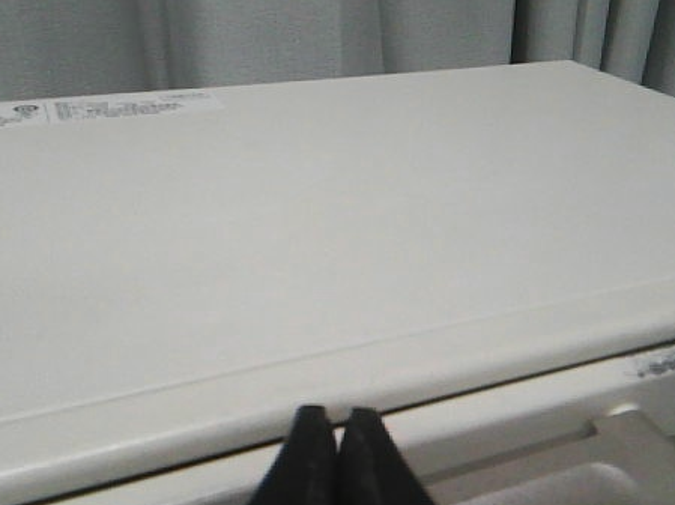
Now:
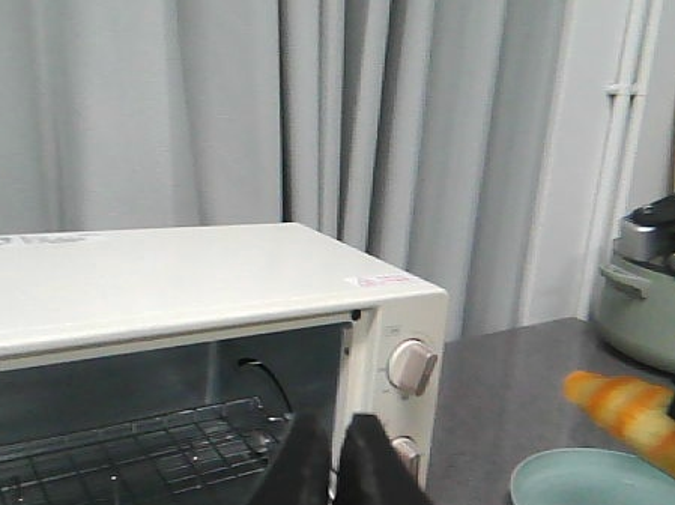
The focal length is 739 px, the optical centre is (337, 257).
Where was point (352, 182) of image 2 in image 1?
out of view
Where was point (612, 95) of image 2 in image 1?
out of view
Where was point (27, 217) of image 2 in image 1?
[110, 53]
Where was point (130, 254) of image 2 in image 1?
[265, 140]
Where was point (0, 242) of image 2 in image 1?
[12, 117]
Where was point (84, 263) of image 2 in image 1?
[167, 167]
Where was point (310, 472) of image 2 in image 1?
on the gripper
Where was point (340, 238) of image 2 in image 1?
[603, 77]
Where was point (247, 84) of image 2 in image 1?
out of view
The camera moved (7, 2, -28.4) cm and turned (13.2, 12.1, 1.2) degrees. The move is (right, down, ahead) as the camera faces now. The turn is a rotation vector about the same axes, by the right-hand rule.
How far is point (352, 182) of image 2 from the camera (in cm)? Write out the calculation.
In image 1: out of view, so can't triangulate
Depth by eye ~ 85.7 cm
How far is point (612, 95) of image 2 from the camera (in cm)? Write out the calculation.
In image 1: out of view, so can't triangulate
Depth by eye ~ 106.7 cm
